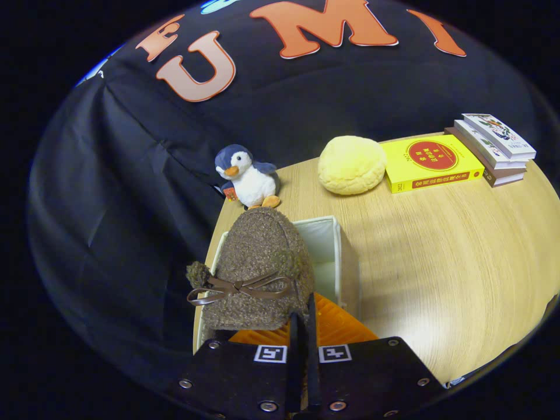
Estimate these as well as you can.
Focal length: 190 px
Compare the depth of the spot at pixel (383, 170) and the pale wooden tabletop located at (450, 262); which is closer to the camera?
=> The pale wooden tabletop located at (450, 262), I think.
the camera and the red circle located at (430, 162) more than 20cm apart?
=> Yes.
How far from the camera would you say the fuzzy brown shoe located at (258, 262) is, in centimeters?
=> Maybe 14.2cm.
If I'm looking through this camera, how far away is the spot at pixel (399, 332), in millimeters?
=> 205mm or so.
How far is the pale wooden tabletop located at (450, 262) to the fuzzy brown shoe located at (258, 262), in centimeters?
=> Roughly 33.1cm in a straight line.
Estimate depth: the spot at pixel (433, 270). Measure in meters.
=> Depth: 0.237m.
